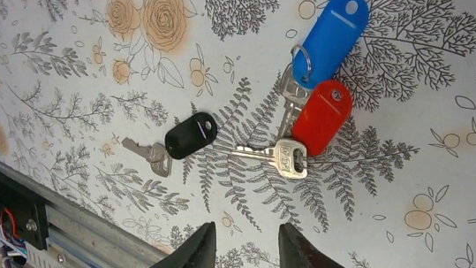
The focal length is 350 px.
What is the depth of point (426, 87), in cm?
15.8
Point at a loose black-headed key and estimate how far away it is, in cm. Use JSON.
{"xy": [191, 135], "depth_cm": 23.7}
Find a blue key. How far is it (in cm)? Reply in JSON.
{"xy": [335, 37], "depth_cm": 16.5}
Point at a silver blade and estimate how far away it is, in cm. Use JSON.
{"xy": [269, 156], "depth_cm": 21.1}
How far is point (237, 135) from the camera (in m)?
0.221
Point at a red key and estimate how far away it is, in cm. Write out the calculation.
Position in the image: (321, 117)
Edges: (305, 104), (339, 129)
Size in pixels = sqrt((339 - 305)**2 + (129 - 104)**2) = 42 px
True size ~ 2.2 cm
Depth = focal length * true size / size in pixels = 350 * 2.2 / 42 = 18.3 cm
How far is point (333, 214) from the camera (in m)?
0.203
